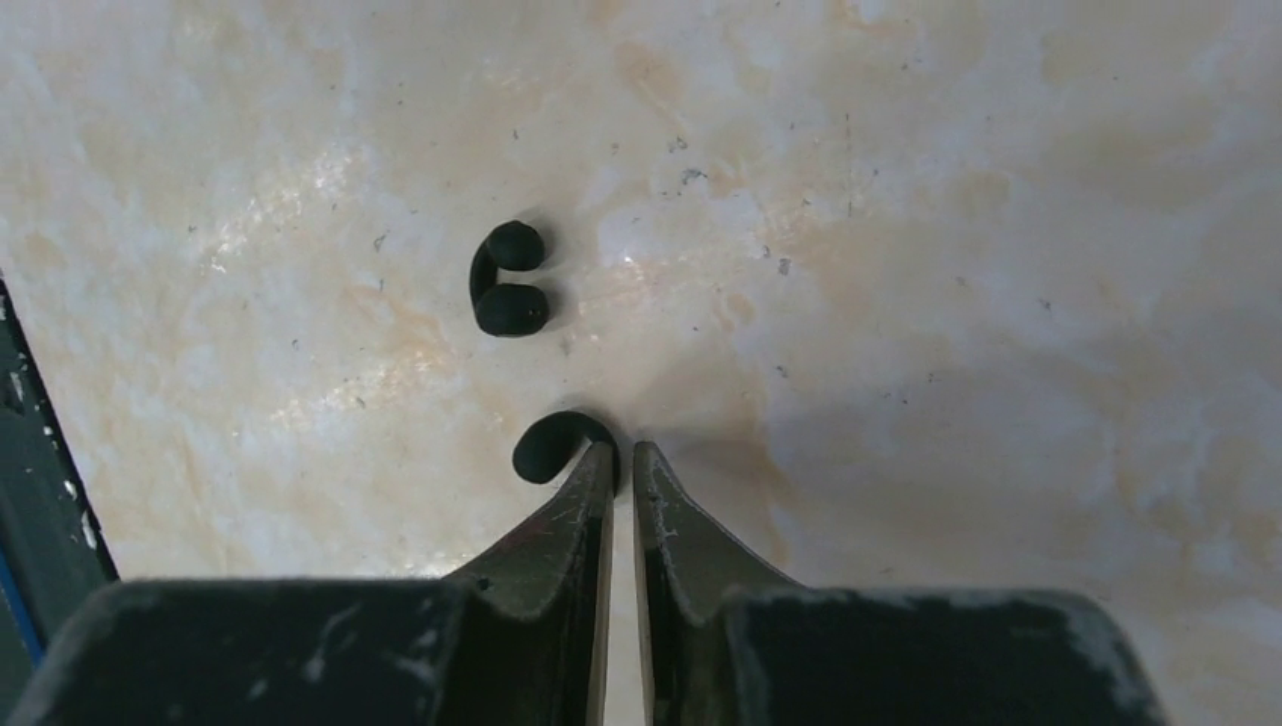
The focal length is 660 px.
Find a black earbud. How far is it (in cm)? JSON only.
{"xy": [510, 306], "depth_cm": 15.1}
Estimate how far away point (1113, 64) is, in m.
0.111
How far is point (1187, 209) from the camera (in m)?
0.111
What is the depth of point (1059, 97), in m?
0.115
